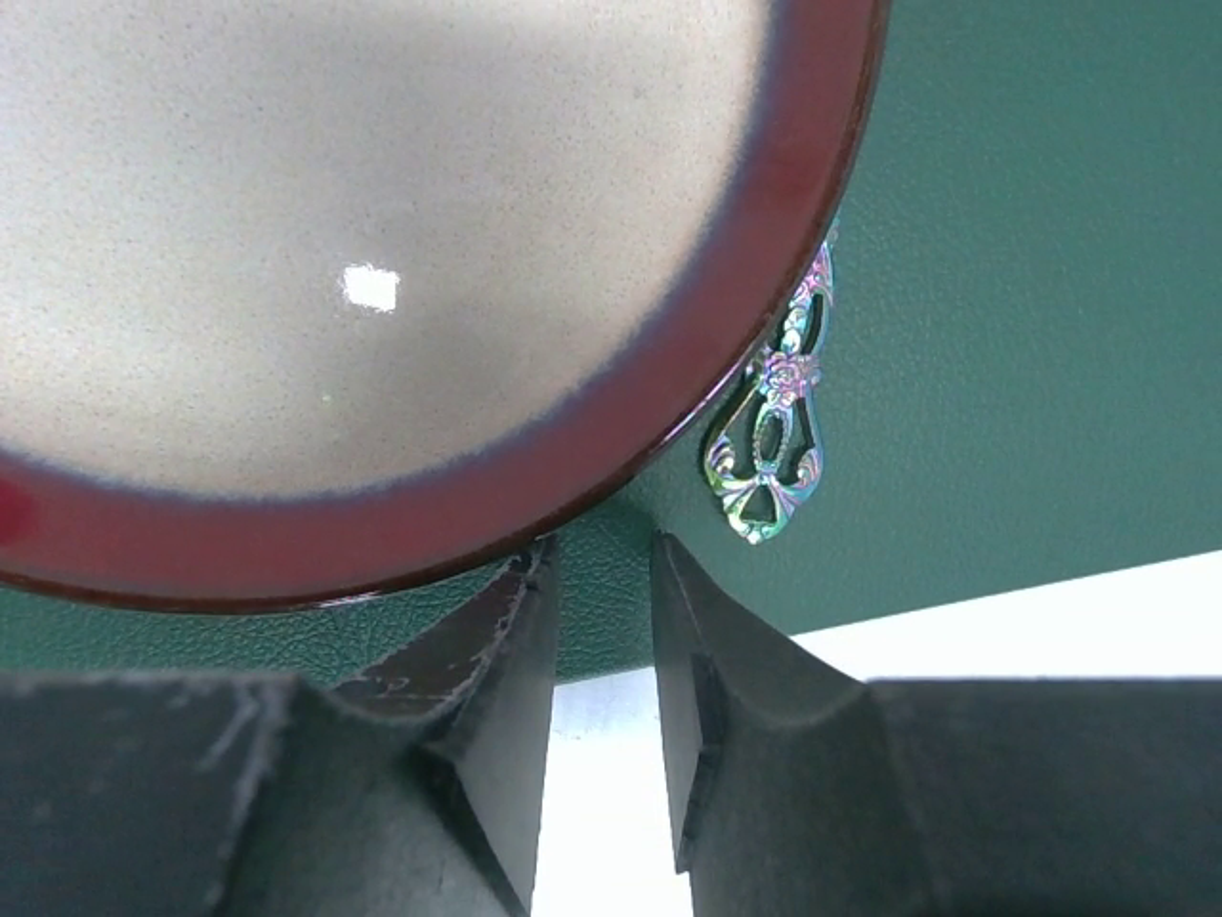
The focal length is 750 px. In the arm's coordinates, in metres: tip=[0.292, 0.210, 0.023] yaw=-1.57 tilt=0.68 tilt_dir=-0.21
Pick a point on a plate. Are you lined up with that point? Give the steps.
Plate: pixel (371, 277)
Where the gripper would land if lowered vertically: (604, 547)
Gap right in the image ≈ -0.041 m
Gap up in the image ≈ 0.053 m
Image right, in the arm's axes = (cos(yaw), sin(yaw)) = (cos(-1.57), sin(-1.57)) = (0.001, -1.000)
Image up, in the arm's axes = (-sin(yaw), cos(yaw)) = (1.000, 0.001)
Move = gap right × image right + gap up × image up = -0.041 × (0.001, -1.000) + 0.053 × (1.000, 0.001) = (0.053, 0.041) m
Goal = tip + move = (0.292, 0.210) + (0.053, 0.041) = (0.345, 0.251) m
Distance to move = √(0.053² + 0.041²) = 0.067 m
Lined up (within 0.02 m)? 0.067 ≥ 0.02, so no
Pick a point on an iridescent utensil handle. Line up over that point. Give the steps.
Iridescent utensil handle: pixel (783, 373)
Where the gripper would land if lowered vertically: (604, 547)
Gap right in the image ≈ 0.037 m
Gap up in the image ≈ 0.035 m
Image right, in the arm's axes = (cos(yaw), sin(yaw)) = (cos(-1.57), sin(-1.57)) = (0.001, -1.000)
Image up, in the arm's axes = (-sin(yaw), cos(yaw)) = (1.000, 0.001)
Move = gap right × image right + gap up × image up = 0.037 × (0.001, -1.000) + 0.035 × (1.000, 0.001) = (0.035, -0.037) m
Goal = tip + move = (0.292, 0.210) + (0.035, -0.037) = (0.327, 0.173) m
Distance to move = √(0.035² + (-0.037)²) = 0.051 m
Lined up already (within 0.02 m)? 0.051 ≥ 0.02, so no
